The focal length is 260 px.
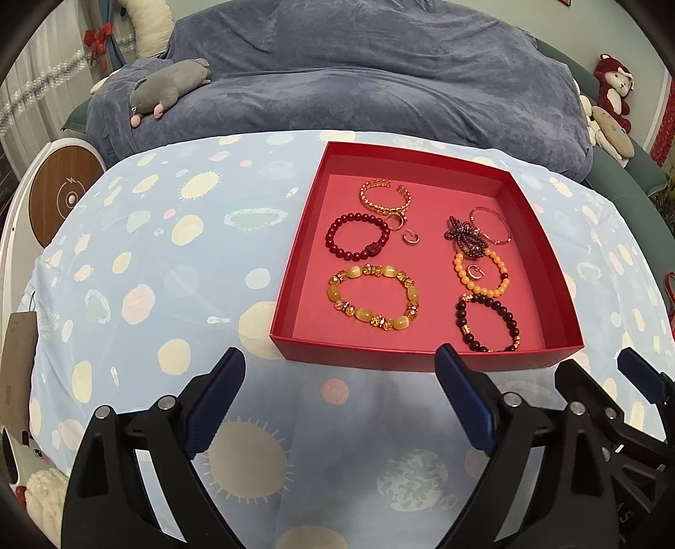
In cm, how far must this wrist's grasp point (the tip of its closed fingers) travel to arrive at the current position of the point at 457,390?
6.5

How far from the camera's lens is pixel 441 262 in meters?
0.240

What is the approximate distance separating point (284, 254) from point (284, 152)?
0.671 ft

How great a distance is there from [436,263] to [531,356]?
5.01 inches

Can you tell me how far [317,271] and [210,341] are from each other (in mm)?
113

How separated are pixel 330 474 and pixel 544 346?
0.710ft

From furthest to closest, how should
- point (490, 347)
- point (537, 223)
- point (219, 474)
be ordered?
1. point (537, 223)
2. point (490, 347)
3. point (219, 474)

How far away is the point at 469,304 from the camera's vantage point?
0.698 ft

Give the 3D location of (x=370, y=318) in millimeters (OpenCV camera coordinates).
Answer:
(26, 34, 201)

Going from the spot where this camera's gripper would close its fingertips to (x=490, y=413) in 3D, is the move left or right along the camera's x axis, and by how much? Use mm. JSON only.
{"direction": "right", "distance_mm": 47}

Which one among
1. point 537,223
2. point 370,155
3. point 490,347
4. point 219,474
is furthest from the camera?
point 370,155

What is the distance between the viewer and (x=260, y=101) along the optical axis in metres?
0.699

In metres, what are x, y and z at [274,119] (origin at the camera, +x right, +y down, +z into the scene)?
(-0.206, -0.500, 0.714)

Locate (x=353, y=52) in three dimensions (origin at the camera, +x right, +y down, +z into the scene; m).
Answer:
(0.067, -0.964, 0.823)

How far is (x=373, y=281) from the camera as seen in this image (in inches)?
8.91

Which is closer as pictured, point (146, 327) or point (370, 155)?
point (146, 327)

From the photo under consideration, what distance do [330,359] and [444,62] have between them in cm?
127.5

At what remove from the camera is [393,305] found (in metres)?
0.213

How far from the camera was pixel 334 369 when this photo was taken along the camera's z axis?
0.183m

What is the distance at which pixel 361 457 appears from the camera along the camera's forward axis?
0.145 meters

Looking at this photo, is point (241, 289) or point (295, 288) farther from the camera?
point (241, 289)

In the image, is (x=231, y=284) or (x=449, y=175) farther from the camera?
(x=449, y=175)

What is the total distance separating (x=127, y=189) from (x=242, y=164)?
23.4 cm

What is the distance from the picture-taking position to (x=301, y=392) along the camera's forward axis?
6.80 inches

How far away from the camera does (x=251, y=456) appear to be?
0.468ft

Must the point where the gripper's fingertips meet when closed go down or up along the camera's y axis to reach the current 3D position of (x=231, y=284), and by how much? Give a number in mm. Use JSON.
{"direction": "up", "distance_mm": 25}

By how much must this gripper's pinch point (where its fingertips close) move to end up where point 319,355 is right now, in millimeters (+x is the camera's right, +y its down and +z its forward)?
(-11, 18, 33)
